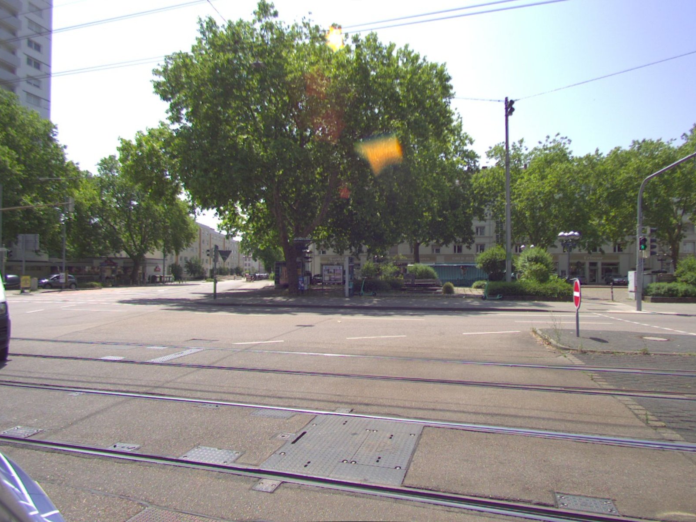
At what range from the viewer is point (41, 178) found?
45475 millimetres

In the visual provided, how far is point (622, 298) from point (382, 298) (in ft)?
42.1

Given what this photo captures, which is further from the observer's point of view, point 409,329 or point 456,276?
point 456,276

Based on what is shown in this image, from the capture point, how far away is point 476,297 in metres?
24.8

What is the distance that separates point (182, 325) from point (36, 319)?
5497 millimetres

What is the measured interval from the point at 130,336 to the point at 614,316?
1569 centimetres

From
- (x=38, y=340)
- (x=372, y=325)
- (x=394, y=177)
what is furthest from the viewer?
(x=394, y=177)

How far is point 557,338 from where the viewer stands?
9.04m

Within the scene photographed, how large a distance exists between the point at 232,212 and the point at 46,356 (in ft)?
128

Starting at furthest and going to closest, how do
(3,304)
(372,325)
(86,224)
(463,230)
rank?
(86,224) > (463,230) > (372,325) > (3,304)

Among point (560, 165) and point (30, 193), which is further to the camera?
point (30, 193)

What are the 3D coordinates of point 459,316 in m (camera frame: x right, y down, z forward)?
(4.13, 1.99, 15.90)

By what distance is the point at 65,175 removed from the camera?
4600 cm

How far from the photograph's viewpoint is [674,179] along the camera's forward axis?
4871cm

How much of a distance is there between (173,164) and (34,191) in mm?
35103

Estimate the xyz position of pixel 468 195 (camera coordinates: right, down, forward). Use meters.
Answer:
(15.91, -8.33, 56.70)

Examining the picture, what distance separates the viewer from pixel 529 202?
45.9 m

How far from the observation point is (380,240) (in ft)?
124

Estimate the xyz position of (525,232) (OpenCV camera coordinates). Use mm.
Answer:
(24937, -3867, 60150)

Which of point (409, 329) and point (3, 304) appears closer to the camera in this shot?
point (3, 304)

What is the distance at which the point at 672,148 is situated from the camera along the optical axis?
44572mm

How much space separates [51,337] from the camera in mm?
10036

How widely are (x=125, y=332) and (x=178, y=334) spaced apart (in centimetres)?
144
